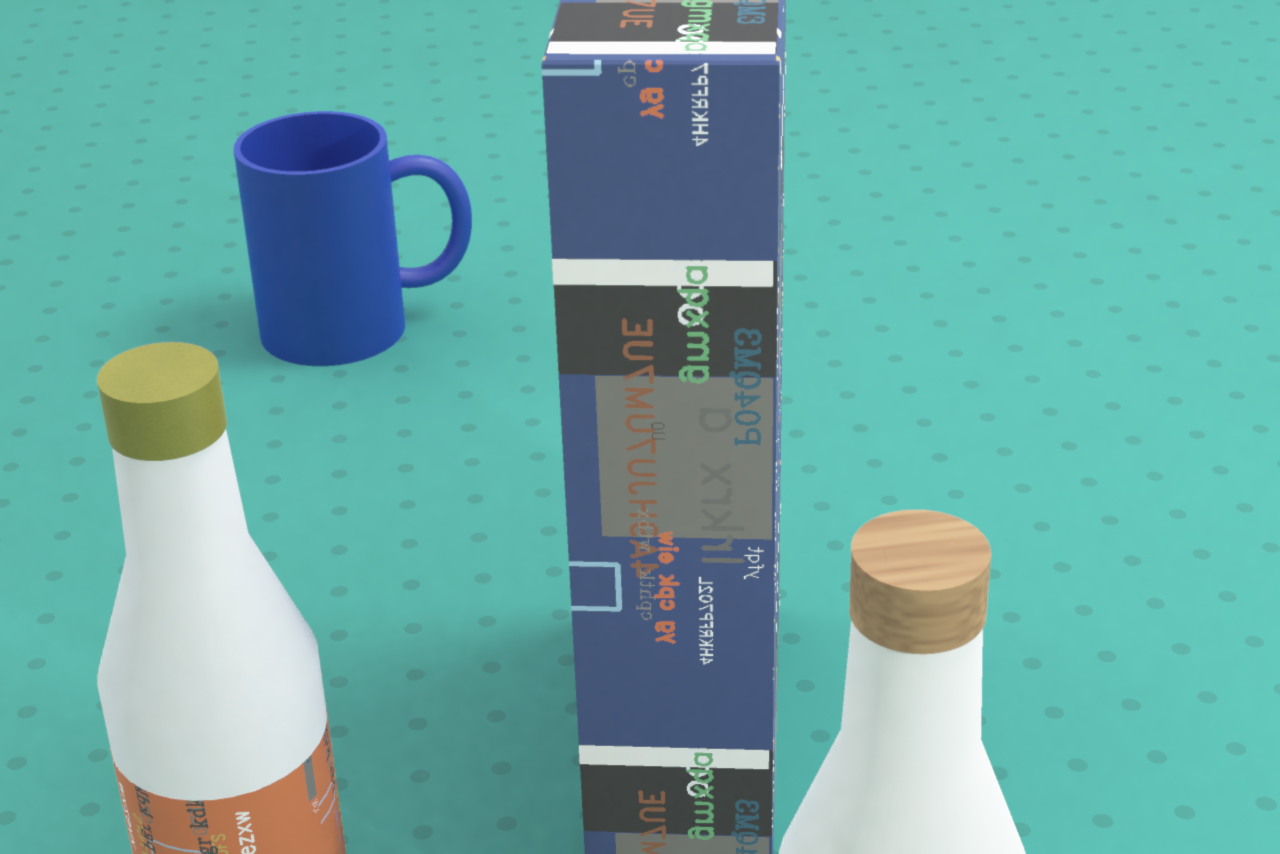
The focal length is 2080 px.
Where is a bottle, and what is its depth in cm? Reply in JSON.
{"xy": [204, 636], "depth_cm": 54.2}
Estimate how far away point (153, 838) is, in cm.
57.3
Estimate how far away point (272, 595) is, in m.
0.557
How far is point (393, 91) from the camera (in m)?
1.261
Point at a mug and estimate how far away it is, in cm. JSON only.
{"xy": [333, 235], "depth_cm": 94.8}
